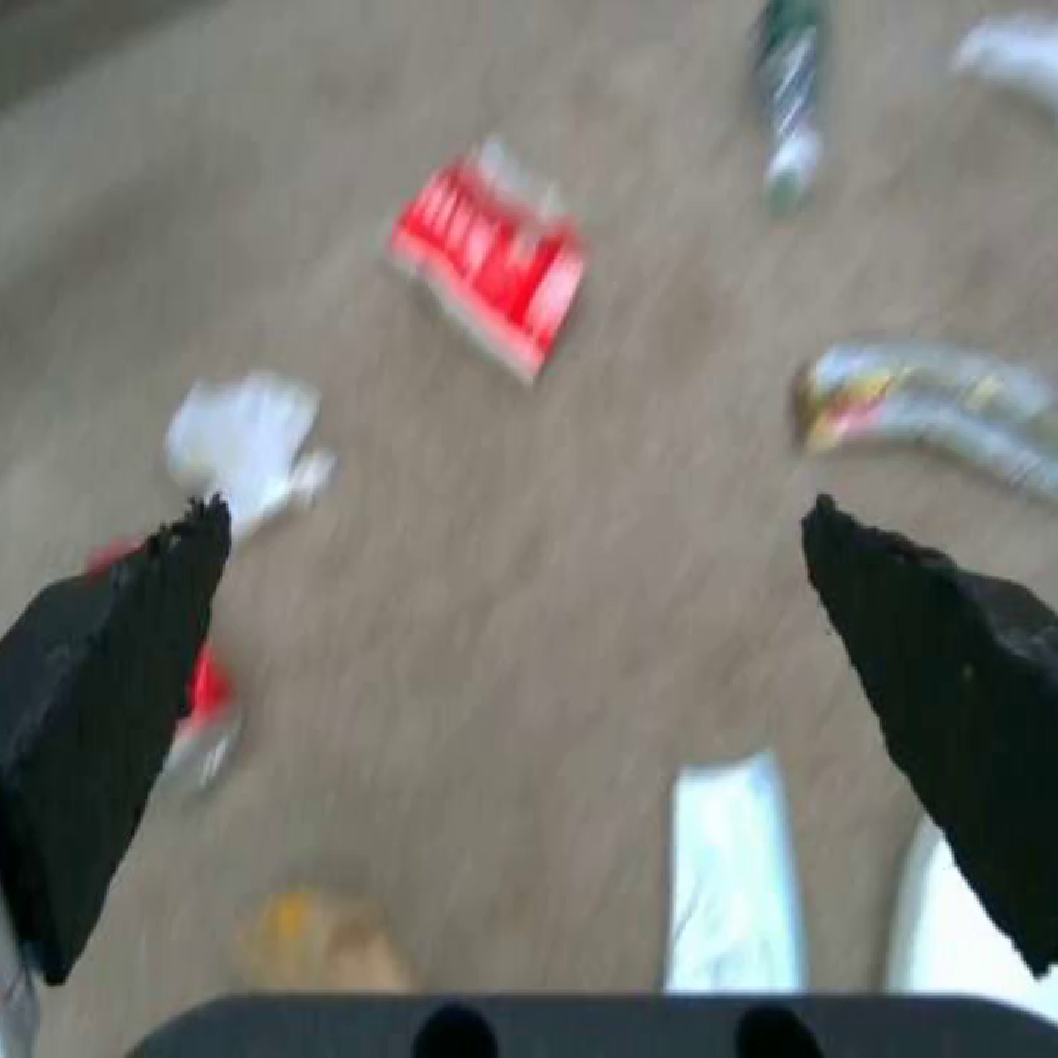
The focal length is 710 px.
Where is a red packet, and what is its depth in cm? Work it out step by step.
Location: (488, 257)
Endpoints: (447, 314), (560, 201)
Size in pixels = √((560 − 447)² + (314 − 201)²) = 160 px
Physical size ≈ 11.5 cm
Depth = focal length × physical size / size in pixels = 710 × 11.5 / 160 = 51.0 cm
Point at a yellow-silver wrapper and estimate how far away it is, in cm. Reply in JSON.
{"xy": [954, 425], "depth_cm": 45.1}
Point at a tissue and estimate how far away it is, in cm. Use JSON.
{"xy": [241, 443], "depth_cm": 46.9}
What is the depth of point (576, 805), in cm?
37.7
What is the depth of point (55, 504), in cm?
47.4
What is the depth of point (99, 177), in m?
0.60
